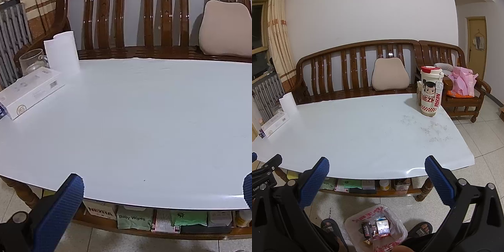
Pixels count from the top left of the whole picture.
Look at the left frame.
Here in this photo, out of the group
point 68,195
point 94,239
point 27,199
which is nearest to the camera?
point 68,195

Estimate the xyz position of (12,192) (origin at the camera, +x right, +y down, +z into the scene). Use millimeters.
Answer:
(-623, 349, 918)

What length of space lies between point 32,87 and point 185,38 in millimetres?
1116

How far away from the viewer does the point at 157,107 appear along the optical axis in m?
0.419

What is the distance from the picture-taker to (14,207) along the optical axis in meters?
0.846

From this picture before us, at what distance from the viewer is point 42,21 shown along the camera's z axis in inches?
48.50

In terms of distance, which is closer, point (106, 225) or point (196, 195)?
point (196, 195)

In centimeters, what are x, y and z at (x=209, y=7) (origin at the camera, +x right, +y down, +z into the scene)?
(51.5, -78.2, 106.1)

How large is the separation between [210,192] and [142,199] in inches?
3.82

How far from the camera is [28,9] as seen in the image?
111.4cm

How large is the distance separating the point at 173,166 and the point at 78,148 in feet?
0.567

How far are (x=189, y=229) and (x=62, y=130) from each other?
0.434 m

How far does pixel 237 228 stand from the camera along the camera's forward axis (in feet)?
1.572

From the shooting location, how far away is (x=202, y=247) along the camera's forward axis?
608mm

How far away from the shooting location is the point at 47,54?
0.546 metres

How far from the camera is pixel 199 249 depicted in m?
0.602

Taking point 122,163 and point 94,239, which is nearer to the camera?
point 122,163
